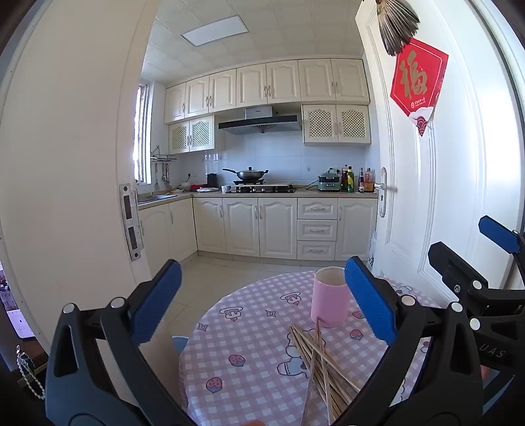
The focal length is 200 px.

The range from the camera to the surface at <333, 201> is 1.87 m.
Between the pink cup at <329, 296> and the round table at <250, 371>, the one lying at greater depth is the pink cup.
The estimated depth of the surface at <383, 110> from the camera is 0.79 m.
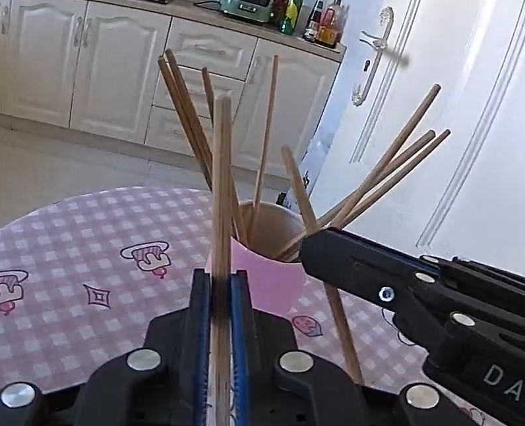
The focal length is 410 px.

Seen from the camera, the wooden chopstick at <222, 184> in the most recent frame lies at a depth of 0.15 m.
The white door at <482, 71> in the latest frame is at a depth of 0.58 m.
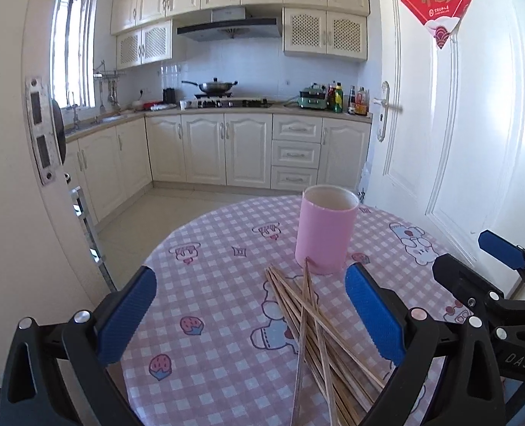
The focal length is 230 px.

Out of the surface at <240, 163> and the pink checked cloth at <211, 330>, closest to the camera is the pink checked cloth at <211, 330>.
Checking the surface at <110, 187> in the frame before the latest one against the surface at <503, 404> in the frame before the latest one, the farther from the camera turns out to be the surface at <110, 187> in the frame before the latest one.
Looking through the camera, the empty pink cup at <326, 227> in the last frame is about 0.29 m away.
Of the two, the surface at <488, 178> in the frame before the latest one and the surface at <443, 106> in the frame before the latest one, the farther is the surface at <443, 106> in the frame before the latest one.
